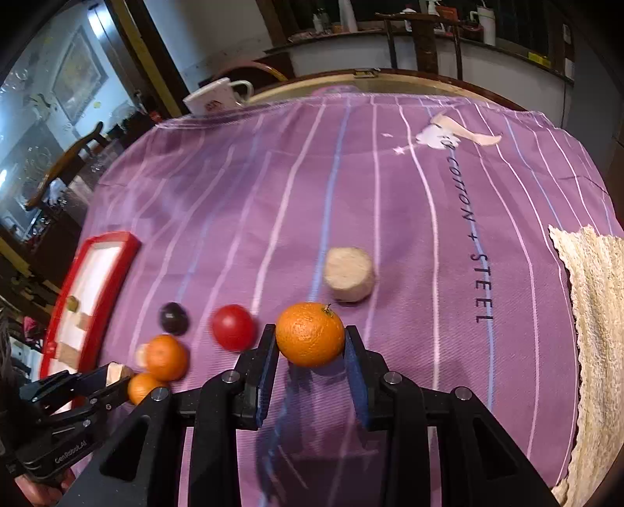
Input: Need the farther of the white mug near <215, 100> and the spot at <468, 263> from the camera.
[A] the white mug near <215, 100>
[B] the spot at <468, 263>
Output: A
Input: Measured from the camera, is the spot at <275, 82> farther than the spot at <250, 188>?
[A] Yes
[B] No
Output: A
Input: How far from the camera would you say the spot at <341, 96> is?
[A] 34.5 cm
[B] 102.7 cm
[C] 59.5 cm
Output: A
